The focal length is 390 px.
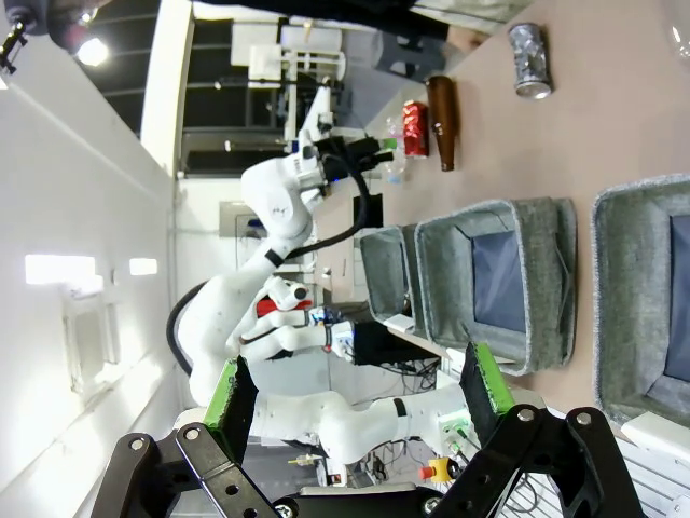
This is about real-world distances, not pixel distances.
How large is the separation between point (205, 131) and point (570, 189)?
595.2 centimetres

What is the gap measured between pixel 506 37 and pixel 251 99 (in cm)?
584.8

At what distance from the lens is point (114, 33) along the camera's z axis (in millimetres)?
4572

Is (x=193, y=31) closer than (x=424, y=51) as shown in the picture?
No

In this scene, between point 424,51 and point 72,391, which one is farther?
point 424,51

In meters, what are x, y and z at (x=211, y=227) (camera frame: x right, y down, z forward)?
(-1.969, -0.585, 5.558)

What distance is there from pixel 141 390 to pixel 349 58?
4.599 m

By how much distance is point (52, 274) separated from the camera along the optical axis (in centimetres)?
192.9

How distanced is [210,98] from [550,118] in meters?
6.045

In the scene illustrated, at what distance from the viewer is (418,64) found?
2.452m

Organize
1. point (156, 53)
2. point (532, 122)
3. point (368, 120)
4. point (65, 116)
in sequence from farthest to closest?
1. point (156, 53)
2. point (368, 120)
3. point (65, 116)
4. point (532, 122)

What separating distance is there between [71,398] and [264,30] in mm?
5852

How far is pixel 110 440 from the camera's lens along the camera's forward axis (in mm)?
2459

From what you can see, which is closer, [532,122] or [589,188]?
[589,188]

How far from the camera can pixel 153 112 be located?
4.893 m

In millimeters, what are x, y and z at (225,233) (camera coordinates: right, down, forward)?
(-1764, -490, 5613)

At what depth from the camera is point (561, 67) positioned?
1.393 ft

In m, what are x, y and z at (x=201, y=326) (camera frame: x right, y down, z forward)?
(-0.280, 0.115, 0.722)

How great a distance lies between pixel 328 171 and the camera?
2.653ft

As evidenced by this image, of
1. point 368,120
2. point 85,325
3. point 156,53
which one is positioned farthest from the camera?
point 156,53

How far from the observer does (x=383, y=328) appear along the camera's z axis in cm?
203.2

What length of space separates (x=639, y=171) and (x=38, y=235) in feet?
8.310

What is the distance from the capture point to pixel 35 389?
1.571m
